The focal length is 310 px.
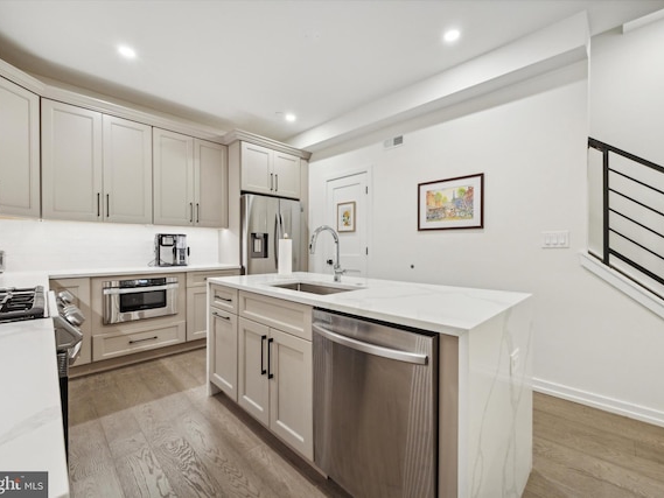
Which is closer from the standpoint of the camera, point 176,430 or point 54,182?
point 176,430

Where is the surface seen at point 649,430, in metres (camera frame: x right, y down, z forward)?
(2.03, 1.16, 1.92)

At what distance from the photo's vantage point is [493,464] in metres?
1.13

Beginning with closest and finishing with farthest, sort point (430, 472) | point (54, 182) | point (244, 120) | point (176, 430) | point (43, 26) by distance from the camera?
point (430, 472)
point (176, 430)
point (43, 26)
point (54, 182)
point (244, 120)

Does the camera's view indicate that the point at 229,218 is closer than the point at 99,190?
No

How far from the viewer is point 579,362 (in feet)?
7.61

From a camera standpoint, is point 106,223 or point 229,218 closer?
point 106,223

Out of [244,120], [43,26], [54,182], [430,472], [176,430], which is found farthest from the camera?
[244,120]

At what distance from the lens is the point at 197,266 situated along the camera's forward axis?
12.2 ft

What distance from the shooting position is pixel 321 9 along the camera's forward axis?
218 cm

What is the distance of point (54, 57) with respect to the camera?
8.98ft

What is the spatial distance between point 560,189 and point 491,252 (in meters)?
0.72

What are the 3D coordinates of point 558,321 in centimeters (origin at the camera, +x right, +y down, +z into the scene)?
(181, 58, 242)

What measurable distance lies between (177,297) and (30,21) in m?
2.45

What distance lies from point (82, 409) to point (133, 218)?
1885mm

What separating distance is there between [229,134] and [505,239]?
333cm

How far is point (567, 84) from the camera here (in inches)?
92.9

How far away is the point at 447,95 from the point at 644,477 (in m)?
2.95

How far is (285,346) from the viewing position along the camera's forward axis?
168 cm

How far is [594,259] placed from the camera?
2.23 meters

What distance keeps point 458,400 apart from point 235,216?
3.51 meters

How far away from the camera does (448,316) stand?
42.7 inches

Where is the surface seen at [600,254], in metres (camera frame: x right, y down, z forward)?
(2.07, 0.05, 2.34)
